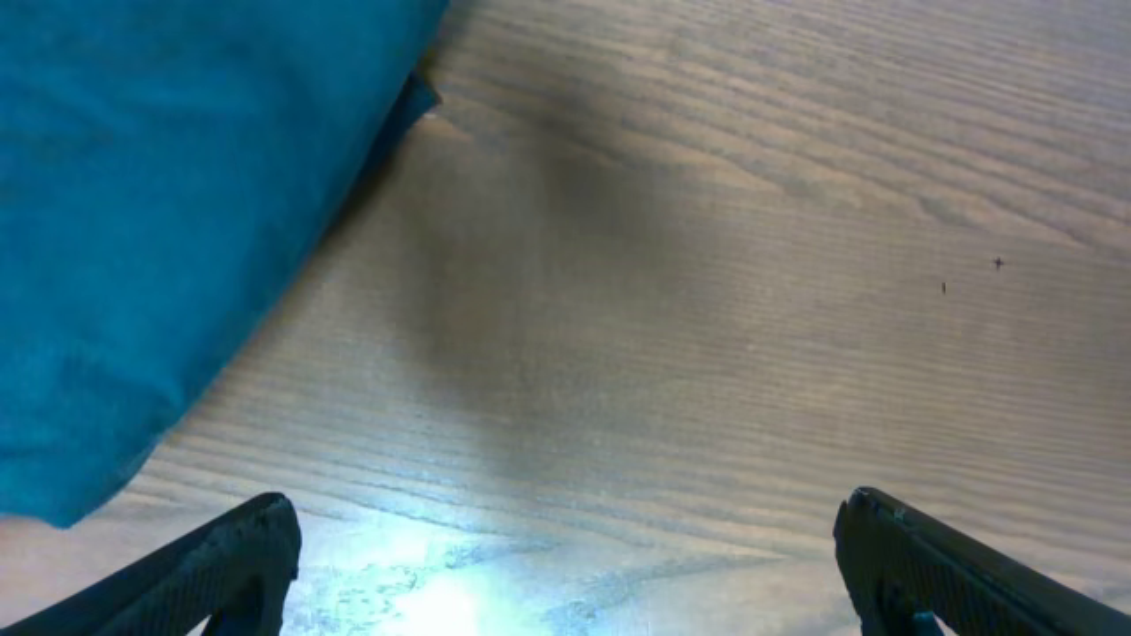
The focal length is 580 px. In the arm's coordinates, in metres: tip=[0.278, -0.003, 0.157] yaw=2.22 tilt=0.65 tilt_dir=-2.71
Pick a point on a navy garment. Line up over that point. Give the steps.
Navy garment: pixel (198, 112)
Spot straight below the gripper: (506, 458)
Gap right in the picture: about -0.107 m
Gap up in the picture: about 0.115 m
Picture right, in the arm's axes = (cos(yaw), sin(yaw)) = (cos(2.22), sin(2.22)) = (-0.605, 0.797)
Picture up, in the arm's axes = (-sin(yaw), cos(yaw)) = (-0.797, -0.605)
Move = gap right * picture right + gap up * picture up = -0.107 * (-0.605, 0.797) + 0.115 * (-0.797, -0.605) = (-0.027, -0.155) m
New position = tip + move = (0.278, -0.003) + (-0.027, -0.155) = (0.251, -0.158) m
Distance to move = sqrt((-0.027)^2 + (-0.155)^2) = 0.157 m
Lined up already (within 0.02 m)? 0.157 >= 0.02, so no
